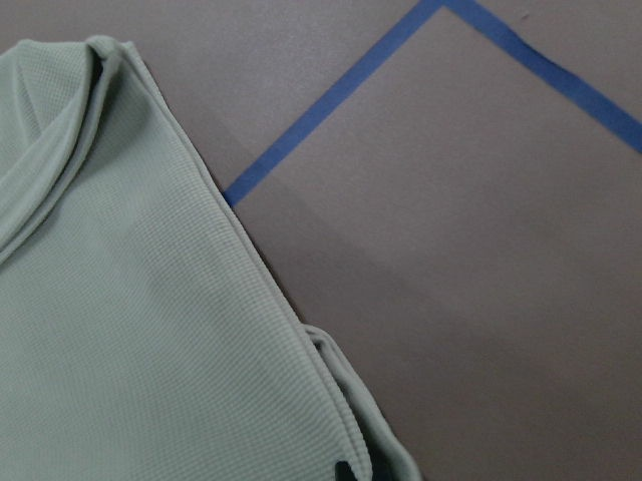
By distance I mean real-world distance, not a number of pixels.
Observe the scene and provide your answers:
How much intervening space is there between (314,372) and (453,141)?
0.115 meters

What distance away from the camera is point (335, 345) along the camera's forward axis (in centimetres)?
19.7

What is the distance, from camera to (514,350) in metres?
0.180

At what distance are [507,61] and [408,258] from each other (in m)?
0.097

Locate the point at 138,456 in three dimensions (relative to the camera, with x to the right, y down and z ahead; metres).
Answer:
(-0.081, 0.096, 0.204)

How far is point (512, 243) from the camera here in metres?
0.188

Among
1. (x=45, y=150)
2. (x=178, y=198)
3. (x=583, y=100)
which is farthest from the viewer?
(x=45, y=150)

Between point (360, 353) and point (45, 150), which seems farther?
point (45, 150)

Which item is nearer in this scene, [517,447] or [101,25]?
[517,447]

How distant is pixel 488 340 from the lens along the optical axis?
0.183 metres

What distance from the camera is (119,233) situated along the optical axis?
0.225 m

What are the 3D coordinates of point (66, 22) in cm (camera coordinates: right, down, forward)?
(-15.5, -13.1, 28.0)

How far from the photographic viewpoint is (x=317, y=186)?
215 mm

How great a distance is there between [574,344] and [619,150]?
0.259 ft

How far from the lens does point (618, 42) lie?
0.632 feet

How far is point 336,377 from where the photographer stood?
0.618 ft

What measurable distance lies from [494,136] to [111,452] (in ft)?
0.720

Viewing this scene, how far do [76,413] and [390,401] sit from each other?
148 millimetres

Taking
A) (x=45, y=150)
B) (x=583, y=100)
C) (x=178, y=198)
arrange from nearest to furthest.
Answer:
(x=583, y=100)
(x=178, y=198)
(x=45, y=150)

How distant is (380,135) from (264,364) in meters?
0.113

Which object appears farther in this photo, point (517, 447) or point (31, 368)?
point (31, 368)

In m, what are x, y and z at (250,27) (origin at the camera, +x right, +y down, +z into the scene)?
(-0.038, -0.112, 0.244)

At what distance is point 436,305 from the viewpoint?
0.190 metres
